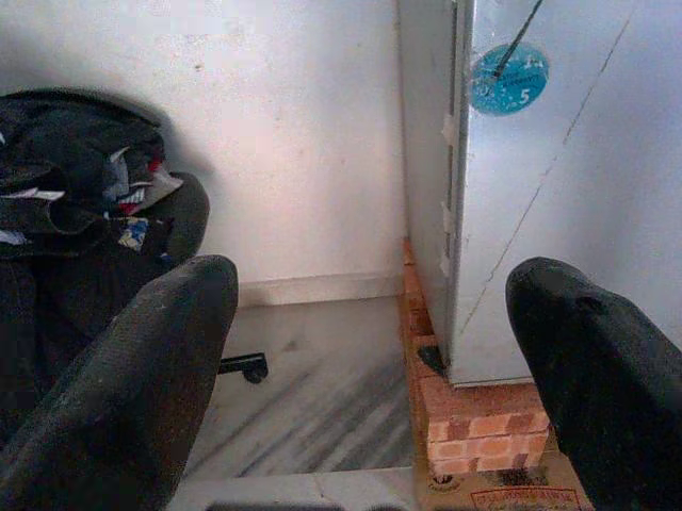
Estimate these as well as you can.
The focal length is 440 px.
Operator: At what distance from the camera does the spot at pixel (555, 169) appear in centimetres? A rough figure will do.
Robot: 47 centimeters.
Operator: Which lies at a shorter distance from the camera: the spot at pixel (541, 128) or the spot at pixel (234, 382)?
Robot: The spot at pixel (541, 128).
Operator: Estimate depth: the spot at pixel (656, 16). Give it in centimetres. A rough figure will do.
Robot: 39 centimeters.
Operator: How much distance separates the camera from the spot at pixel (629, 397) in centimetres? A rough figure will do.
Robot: 6 centimeters.
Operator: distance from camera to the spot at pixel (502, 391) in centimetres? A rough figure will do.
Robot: 73 centimeters.
